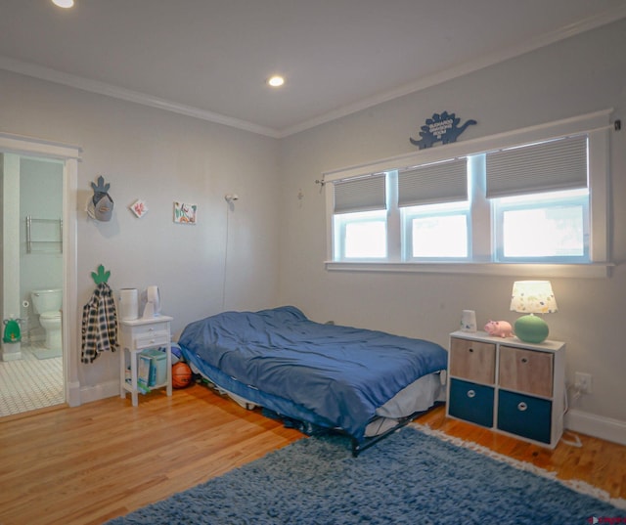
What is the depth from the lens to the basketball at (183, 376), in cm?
351.0
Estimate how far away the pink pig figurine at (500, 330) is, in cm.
269.7
